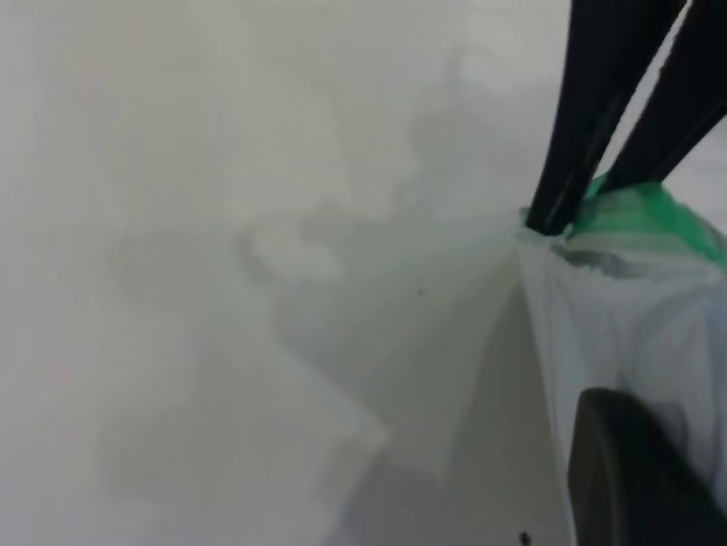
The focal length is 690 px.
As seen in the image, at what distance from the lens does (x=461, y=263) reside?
0.35 metres

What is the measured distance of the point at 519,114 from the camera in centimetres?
41.8

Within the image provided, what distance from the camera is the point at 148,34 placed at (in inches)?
15.81

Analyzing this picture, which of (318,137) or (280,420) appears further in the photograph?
(318,137)

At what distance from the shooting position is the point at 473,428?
0.29 metres

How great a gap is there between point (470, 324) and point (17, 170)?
22.5 centimetres

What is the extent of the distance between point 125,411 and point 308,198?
0.453 ft

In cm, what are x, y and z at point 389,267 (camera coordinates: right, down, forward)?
(0.9, -0.7, 33.7)

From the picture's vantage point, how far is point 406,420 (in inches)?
11.47

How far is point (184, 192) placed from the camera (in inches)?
13.42

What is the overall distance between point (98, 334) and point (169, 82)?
6.32 inches

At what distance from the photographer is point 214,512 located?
10.15 inches

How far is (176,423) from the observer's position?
0.27 metres

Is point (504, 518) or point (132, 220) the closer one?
point (504, 518)

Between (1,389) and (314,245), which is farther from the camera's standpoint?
(314,245)

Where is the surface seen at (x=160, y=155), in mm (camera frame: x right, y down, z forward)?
(-106, -63, 352)

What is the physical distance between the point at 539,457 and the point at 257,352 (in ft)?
0.41

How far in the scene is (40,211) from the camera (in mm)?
319

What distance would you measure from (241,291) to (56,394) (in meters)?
0.09

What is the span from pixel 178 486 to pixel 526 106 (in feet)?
0.97

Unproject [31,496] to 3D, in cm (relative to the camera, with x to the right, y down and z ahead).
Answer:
(-12.0, 7.6, 24.8)
